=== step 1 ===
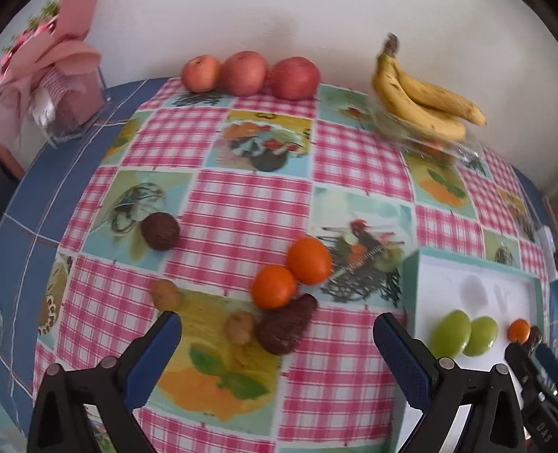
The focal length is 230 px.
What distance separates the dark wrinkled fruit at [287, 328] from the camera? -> 149 mm
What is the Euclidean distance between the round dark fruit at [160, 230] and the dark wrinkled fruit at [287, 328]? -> 130 mm
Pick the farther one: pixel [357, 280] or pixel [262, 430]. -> pixel [357, 280]
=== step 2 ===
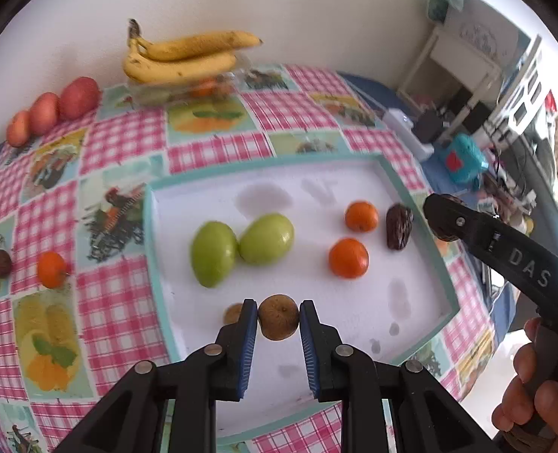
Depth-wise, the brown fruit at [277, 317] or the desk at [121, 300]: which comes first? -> the brown fruit
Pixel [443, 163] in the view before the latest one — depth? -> 282 mm
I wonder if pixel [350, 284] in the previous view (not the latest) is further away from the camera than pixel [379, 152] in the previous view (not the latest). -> nope
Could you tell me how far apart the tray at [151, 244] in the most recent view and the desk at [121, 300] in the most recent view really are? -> 62 mm
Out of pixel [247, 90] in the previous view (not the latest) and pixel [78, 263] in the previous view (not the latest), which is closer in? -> pixel [78, 263] in the previous view (not the latest)
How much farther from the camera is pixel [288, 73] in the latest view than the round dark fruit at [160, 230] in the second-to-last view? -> 224 mm
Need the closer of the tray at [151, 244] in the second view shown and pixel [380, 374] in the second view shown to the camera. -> pixel [380, 374] in the second view shown
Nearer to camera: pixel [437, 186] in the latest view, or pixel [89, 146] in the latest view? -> pixel [89, 146] in the latest view
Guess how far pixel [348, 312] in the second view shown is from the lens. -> 202 mm
